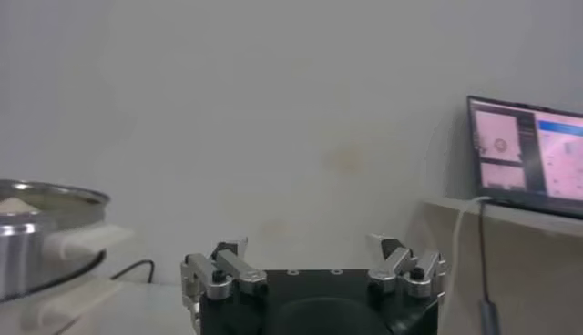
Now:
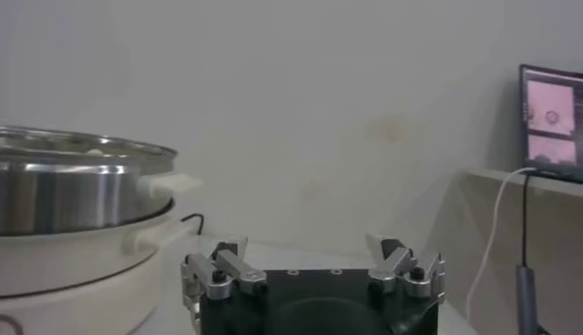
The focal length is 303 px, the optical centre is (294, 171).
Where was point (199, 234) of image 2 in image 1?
[149, 282]
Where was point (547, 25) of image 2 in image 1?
[487, 60]
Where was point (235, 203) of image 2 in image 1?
[189, 245]
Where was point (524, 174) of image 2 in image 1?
[479, 203]
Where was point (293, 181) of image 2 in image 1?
[252, 219]
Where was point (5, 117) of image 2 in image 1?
out of view
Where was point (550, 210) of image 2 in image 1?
[506, 241]
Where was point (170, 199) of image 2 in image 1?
[100, 253]
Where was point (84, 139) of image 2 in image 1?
[1, 186]
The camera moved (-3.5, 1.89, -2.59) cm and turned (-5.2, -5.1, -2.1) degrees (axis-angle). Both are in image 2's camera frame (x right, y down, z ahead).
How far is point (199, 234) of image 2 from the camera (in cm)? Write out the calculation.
In image 1: (149, 282)
Lens distortion: small
With the camera's turn undone = (149, 282) rotated by (5.2, 5.1, 2.1) degrees = (181, 244)
Parallax in x = 181 - 199 = -18 px
Pixels from centre = 181 - 294 = -113 px
Depth = (focal length * move right - pixels from centre * move ahead) / parallax = (303 * (-3.5) - (-113) * (-2.59)) / (-18) = (-1060.5 - 292.67) / (-18) = -1353.17 / (-18) = 75.2 cm
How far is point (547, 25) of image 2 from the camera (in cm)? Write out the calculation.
In image 1: (487, 60)
Lens distortion: small
With the camera's turn undone = (487, 60) rotated by (5.2, 5.1, 2.1) degrees = (541, 27)
Parallax in x = 541 - 547 = -6 px, too small to triangulate
Depth ≈ 74.1 cm
